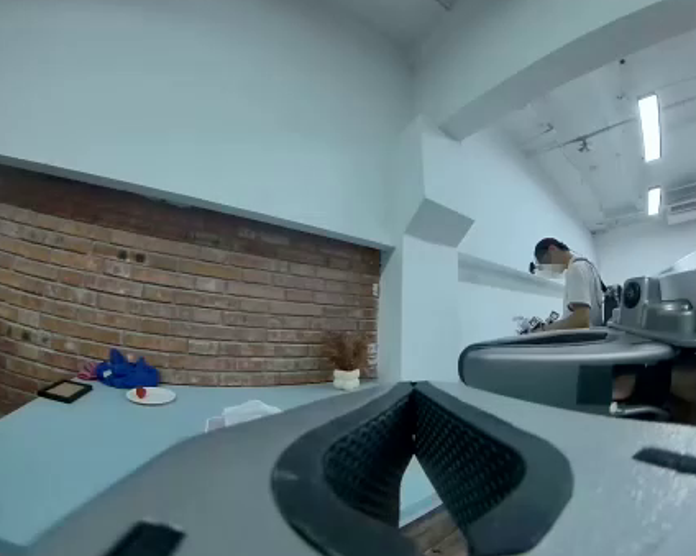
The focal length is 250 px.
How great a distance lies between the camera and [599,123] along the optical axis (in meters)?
1.498

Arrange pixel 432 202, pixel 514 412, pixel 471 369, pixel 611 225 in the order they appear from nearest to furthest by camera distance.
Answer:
pixel 514 412, pixel 471 369, pixel 432 202, pixel 611 225

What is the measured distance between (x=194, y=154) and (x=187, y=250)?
1.175ft

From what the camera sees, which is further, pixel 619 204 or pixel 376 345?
pixel 619 204

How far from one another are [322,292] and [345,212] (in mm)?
385

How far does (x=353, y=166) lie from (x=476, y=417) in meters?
1.255

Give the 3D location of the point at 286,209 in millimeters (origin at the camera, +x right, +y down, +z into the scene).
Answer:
(-254, -274, 996)

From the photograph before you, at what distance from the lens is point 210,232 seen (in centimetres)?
97.9

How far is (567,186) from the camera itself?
101.57 inches

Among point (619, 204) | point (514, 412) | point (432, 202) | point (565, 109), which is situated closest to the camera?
point (514, 412)

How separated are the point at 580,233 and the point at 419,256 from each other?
4217 mm

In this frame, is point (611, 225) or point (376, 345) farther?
point (611, 225)

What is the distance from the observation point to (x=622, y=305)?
9.8 cm

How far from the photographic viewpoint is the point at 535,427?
0.177ft

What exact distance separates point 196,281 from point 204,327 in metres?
0.176

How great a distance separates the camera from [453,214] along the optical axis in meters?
1.165

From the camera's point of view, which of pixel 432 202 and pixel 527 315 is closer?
pixel 432 202

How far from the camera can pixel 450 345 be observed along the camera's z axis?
1.223m

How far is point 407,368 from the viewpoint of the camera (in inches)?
43.37

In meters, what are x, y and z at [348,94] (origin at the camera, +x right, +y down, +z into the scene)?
(-0.040, -1.027, 1.205)

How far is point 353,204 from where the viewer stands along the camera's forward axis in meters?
1.148

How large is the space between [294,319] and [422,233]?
0.748 metres

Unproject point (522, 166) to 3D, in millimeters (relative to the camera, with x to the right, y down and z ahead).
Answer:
(1948, -1293, 2201)
